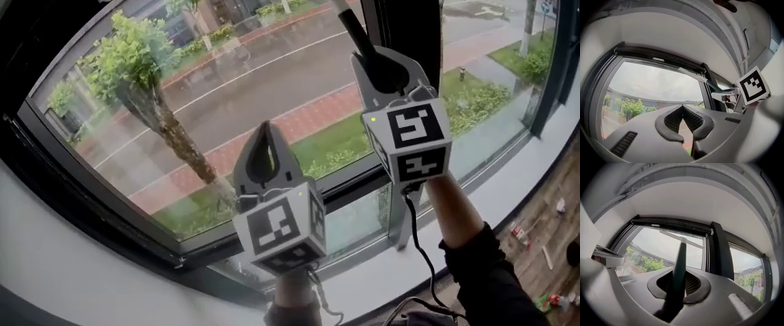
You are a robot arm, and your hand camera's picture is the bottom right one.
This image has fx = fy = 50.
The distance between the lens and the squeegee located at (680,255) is one hundred eight millimetres.
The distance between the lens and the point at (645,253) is three hundred twenty-three millimetres.
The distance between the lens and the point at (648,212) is four hundred twenty-six millimetres.
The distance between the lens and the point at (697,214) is three hundred forty-two millimetres.
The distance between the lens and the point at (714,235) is two hundred seventy-five millimetres.
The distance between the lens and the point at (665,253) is three hundred twenty-eight millimetres.
